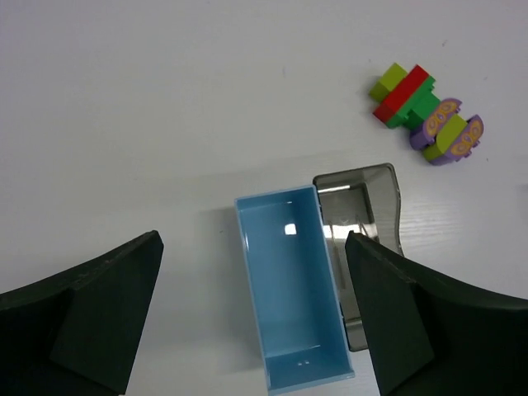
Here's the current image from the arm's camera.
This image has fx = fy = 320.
**Suppose the green brick at (430,102) was the goal and the gripper had been traveling to the left as the camera sees it. Has it stopped short or overshot?**
overshot

**From the wrist camera's view, which side of the yellow-green brick at (394,74) faces toward the gripper: right or left?**
left

